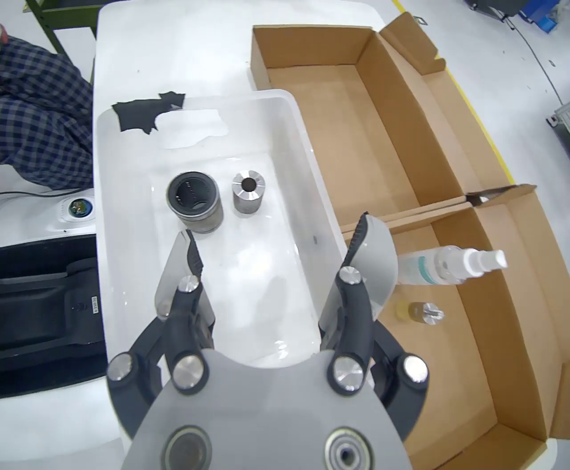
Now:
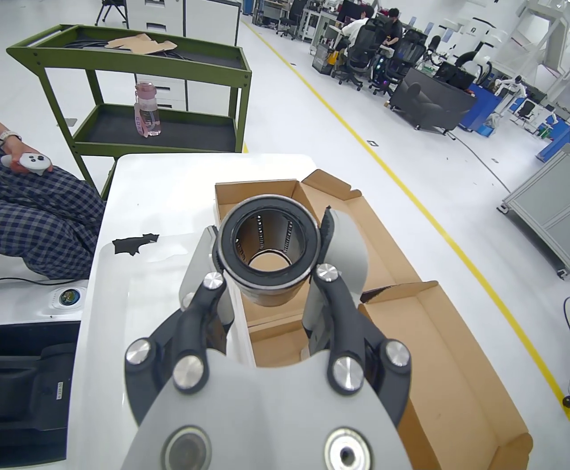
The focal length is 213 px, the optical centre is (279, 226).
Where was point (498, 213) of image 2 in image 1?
[546, 125]
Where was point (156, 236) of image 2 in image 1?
[181, 96]
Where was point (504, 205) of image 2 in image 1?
[555, 117]
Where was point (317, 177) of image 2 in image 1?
[401, 27]
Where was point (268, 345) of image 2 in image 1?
hidden
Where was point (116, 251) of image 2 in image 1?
[122, 126]
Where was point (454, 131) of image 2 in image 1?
[514, 18]
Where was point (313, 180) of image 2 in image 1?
[394, 32]
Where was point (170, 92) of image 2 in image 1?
out of view
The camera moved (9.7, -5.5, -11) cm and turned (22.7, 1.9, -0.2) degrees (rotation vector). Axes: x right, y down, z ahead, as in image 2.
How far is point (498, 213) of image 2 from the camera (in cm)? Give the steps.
Same point in image 1: (546, 125)
Lens distortion: too large to triangulate
Depth by eye ≈ 194.6 cm
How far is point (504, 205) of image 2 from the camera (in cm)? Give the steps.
Same point in image 1: (555, 117)
Lens distortion: too large to triangulate
Depth by eye ≈ 193.8 cm
